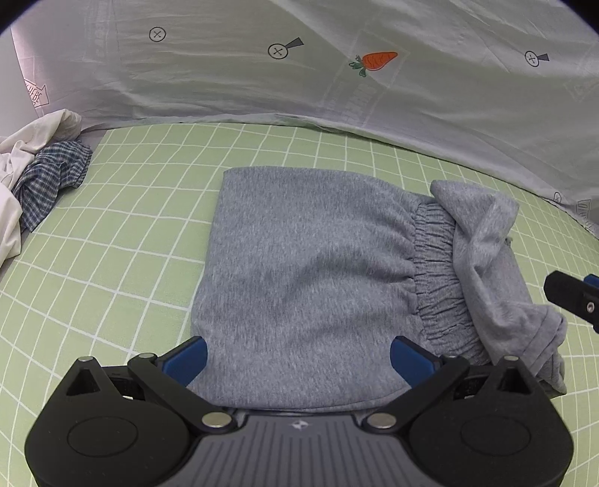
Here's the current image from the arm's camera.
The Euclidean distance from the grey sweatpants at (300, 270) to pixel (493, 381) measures 16.2 centimeters.
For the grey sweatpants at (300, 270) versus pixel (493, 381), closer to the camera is pixel (493, 381).
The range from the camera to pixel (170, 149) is 33.8 centimeters.
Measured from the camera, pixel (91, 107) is 37.2 centimeters away.
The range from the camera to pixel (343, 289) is 21.4 centimeters.
